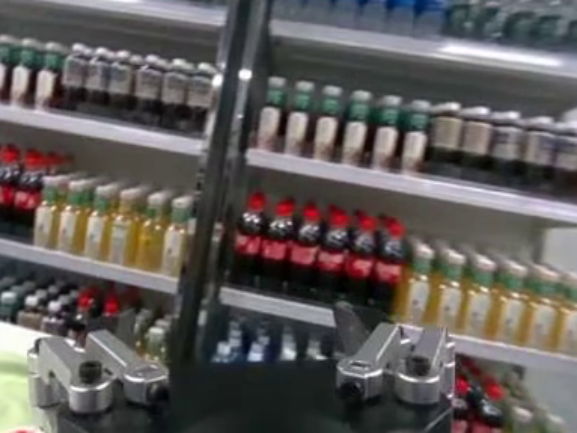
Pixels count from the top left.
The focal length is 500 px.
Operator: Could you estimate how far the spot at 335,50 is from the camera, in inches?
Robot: 53.3 in
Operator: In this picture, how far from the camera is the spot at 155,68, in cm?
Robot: 128.9 cm
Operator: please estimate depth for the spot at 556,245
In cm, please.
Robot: 149.5 cm
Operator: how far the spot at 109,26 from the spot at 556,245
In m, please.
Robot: 1.444 m
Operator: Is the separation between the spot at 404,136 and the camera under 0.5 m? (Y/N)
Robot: N
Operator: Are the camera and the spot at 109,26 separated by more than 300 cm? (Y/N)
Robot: N
